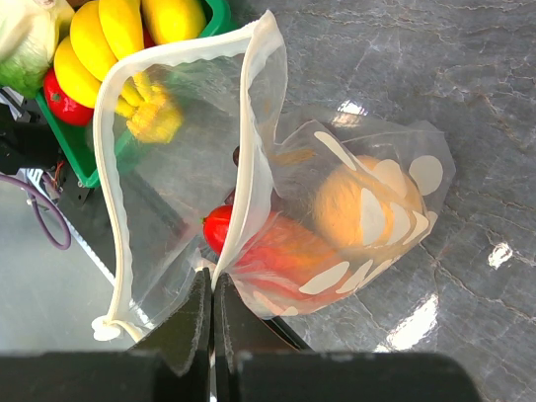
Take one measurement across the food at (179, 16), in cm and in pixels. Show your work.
Actual size ~ 5.6 cm
Edge pixels: (144, 16), (204, 16)
Apparent size = 204 - 144 = 60 px
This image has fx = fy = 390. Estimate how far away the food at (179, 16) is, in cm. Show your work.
Distance from the camera = focal length * actual size / apparent size = 390 * 5.6 / 60 = 36.4 cm
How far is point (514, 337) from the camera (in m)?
0.285
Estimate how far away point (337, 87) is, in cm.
33.8
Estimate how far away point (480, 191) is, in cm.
28.8
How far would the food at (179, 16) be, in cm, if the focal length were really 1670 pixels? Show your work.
Distance from the camera = focal length * actual size / apparent size = 1670 * 5.6 / 60 = 155.9 cm
